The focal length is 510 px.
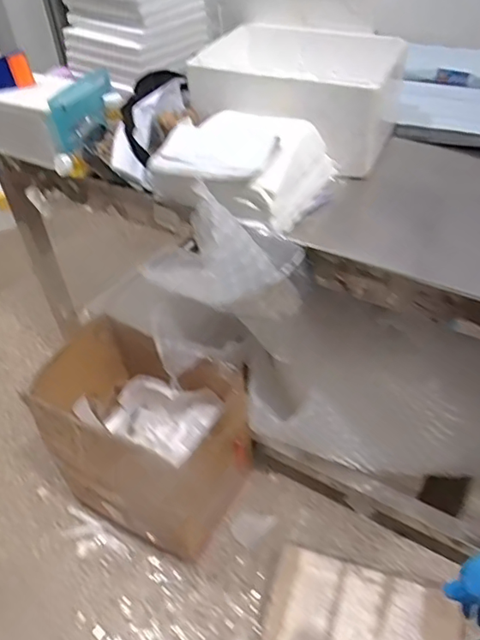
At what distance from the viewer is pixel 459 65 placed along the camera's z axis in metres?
1.379

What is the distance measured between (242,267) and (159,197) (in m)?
0.281

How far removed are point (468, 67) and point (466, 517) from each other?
1.193m

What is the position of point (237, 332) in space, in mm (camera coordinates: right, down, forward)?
(-6, 35, 1475)

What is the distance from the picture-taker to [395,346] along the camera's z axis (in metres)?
1.120

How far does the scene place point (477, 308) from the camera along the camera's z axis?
31.50 inches

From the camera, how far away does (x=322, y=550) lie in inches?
53.19

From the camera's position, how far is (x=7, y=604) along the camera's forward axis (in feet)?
4.283

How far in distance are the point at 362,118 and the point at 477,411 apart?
0.690m

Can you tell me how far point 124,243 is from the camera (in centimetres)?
215.8

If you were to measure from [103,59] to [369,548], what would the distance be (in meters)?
1.432

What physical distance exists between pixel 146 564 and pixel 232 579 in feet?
0.728

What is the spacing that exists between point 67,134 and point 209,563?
42.18 inches

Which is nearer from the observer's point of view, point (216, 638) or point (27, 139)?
point (27, 139)

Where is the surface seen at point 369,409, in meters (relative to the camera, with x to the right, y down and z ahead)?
(0.303, 0.209, 1.213)

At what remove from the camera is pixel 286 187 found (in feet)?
3.060

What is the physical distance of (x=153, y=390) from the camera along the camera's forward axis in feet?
4.205

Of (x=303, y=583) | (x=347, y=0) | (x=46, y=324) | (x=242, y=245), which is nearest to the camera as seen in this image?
(x=242, y=245)

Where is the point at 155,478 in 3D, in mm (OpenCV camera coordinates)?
(-173, 325, 1090)

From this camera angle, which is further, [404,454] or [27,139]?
[404,454]

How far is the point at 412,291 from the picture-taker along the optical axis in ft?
2.760

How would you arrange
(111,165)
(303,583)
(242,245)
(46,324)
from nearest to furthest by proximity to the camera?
(242,245) < (111,165) < (303,583) < (46,324)

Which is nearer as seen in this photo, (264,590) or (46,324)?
(264,590)
